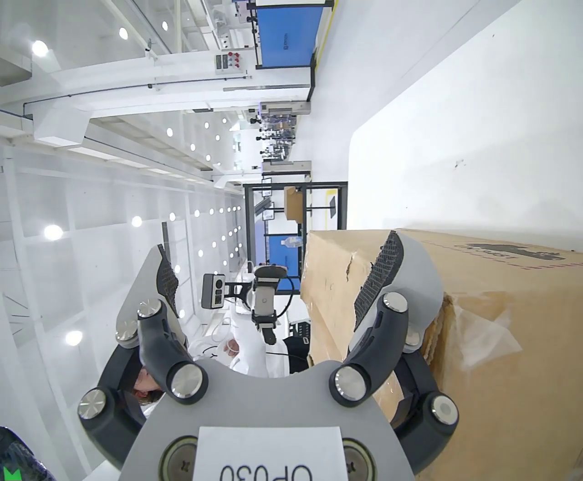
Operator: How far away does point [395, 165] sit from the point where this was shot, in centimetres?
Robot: Roughly 39.0 cm.
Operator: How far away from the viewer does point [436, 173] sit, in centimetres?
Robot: Roughly 28.5 cm.
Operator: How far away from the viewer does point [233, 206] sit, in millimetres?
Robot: Roughly 7044 mm.
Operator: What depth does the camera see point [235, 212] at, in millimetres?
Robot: Roughly 7080 mm.
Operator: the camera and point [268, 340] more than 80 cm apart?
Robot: No.
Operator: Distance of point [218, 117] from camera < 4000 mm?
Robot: No.
